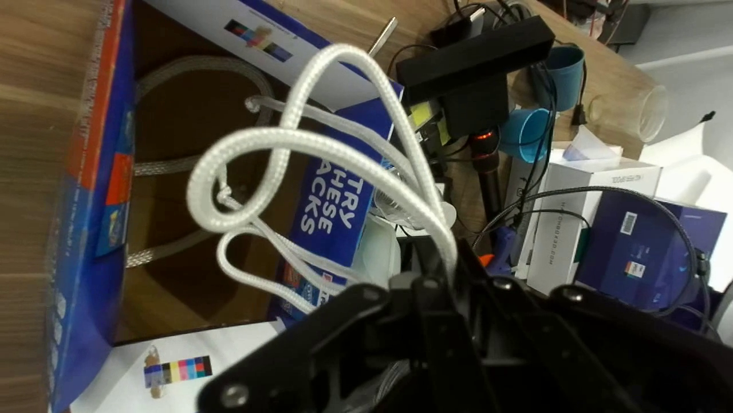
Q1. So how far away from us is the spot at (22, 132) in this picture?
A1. ~35.3 cm

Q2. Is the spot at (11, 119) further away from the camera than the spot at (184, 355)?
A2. yes

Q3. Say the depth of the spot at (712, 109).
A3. ~160.5 cm

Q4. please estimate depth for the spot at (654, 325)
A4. ~10.7 cm

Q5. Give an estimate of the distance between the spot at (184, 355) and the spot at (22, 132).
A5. ~24.0 cm

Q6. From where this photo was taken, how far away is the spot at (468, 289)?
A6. ~14.1 cm

